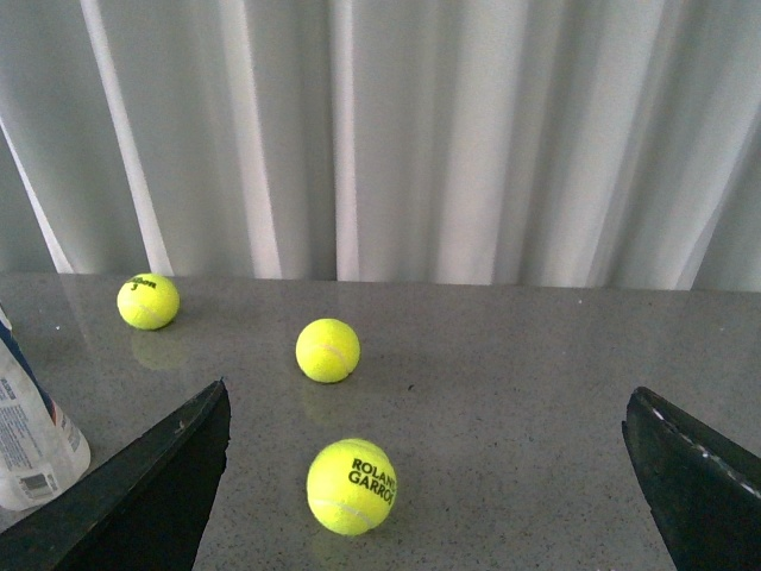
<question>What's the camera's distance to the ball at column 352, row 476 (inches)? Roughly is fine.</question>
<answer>13 in</answer>
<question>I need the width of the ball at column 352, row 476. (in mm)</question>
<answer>65 mm</answer>
